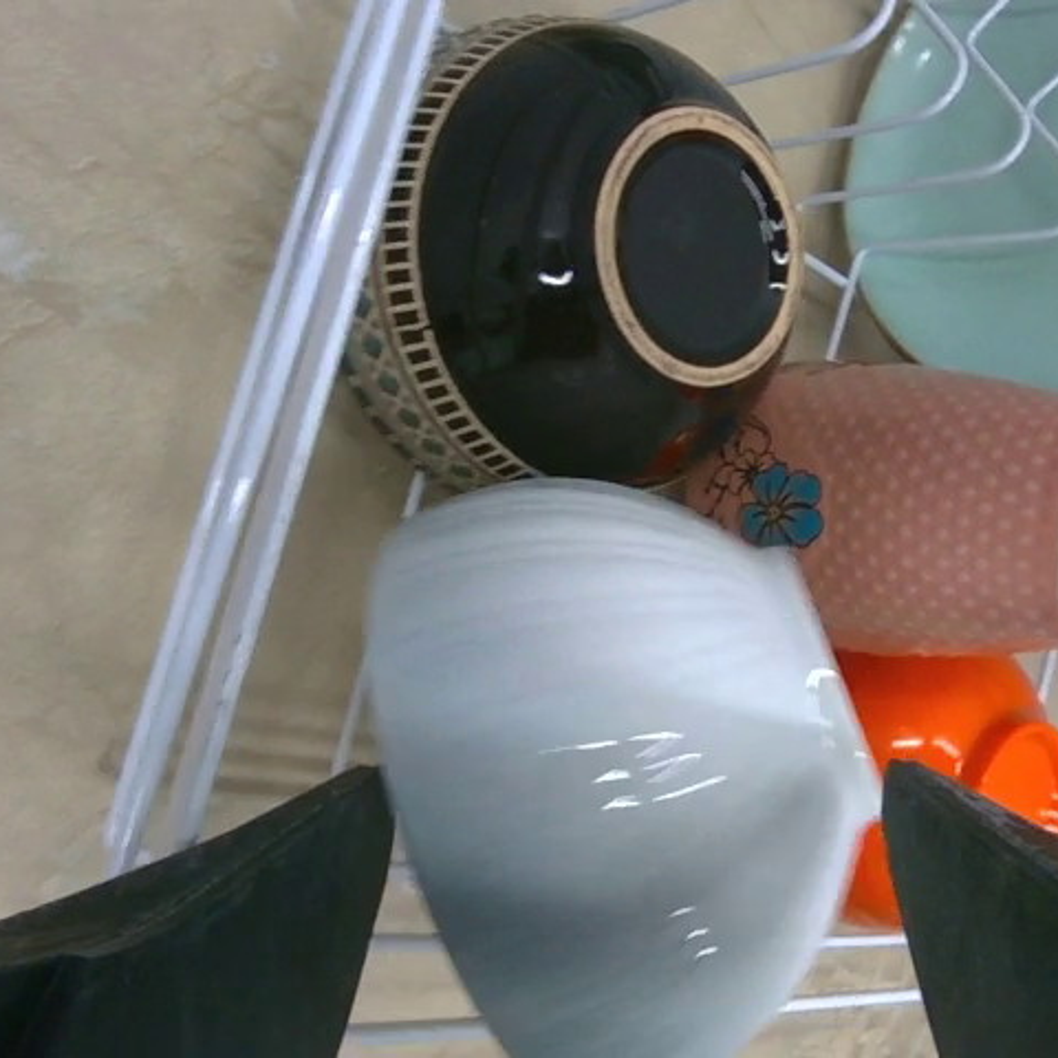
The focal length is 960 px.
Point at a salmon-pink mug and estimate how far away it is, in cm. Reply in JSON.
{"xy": [966, 497], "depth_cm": 19.5}
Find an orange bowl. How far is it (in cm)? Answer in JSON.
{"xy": [946, 710], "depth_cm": 25.9}
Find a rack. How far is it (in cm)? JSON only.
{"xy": [208, 666], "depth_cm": 21.7}
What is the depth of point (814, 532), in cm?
21.8
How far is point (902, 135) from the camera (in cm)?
30.0
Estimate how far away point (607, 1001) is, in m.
0.148
